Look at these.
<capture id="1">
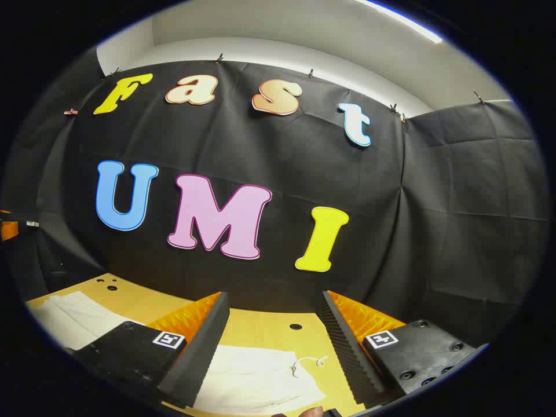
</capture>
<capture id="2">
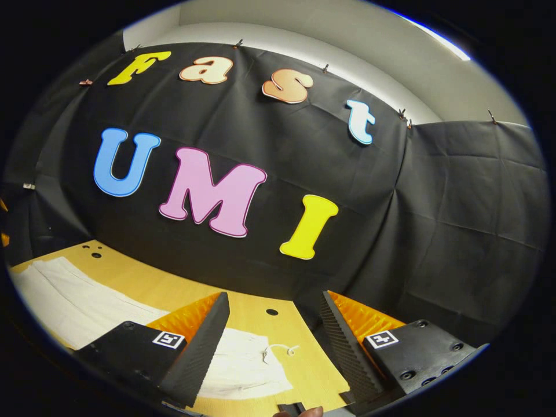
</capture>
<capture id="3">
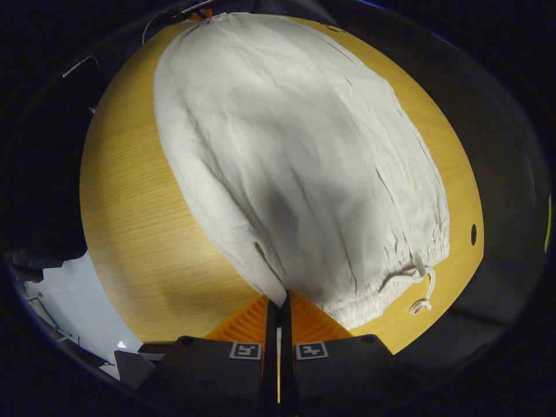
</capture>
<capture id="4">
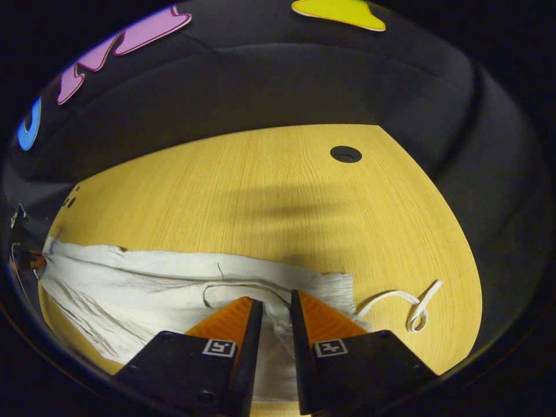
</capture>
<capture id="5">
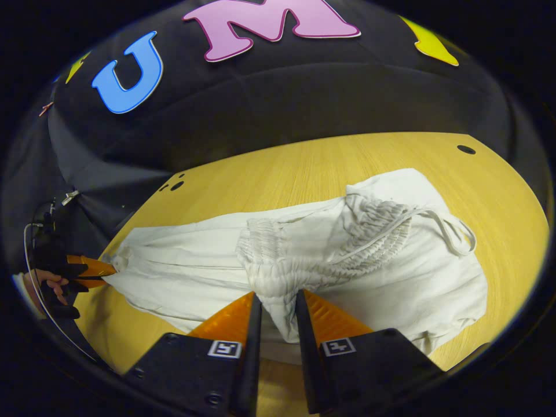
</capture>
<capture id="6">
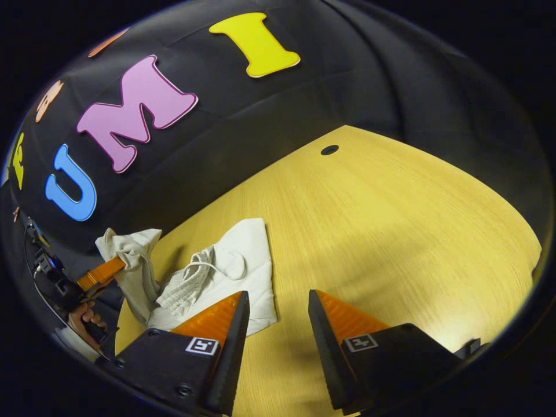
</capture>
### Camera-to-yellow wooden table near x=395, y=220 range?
Looks like 8.3 inches.

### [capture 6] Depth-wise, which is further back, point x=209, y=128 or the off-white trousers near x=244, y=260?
Point x=209, y=128.

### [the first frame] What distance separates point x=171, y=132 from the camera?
24.0 inches, roughly.

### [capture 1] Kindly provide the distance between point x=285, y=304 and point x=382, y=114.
It comes to 52.7 inches.

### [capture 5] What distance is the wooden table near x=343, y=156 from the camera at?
It's about 13.5 inches away.

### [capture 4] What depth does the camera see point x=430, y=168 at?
It's about 15.1 inches away.

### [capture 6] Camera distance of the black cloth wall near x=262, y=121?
The black cloth wall near x=262, y=121 sits about 18.9 inches away.

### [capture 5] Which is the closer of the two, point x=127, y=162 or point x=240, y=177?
It's point x=240, y=177.

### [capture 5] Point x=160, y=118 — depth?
Maybe 15.7 inches.

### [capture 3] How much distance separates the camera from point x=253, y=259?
4.9 inches.

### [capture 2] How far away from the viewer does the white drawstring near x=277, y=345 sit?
It's about 18.1 inches away.

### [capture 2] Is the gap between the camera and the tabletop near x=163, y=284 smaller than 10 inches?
No.

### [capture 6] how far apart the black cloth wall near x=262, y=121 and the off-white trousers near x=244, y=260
Best guess: 16.7 inches.

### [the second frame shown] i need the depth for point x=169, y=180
It's 24.9 inches away.

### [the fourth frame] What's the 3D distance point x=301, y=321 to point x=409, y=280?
My estimate is 5.5 inches.

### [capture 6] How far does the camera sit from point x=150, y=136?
Depth: 16.4 inches.

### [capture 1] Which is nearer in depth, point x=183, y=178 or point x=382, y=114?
point x=183, y=178

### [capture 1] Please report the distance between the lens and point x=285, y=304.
29.9 inches, roughly.

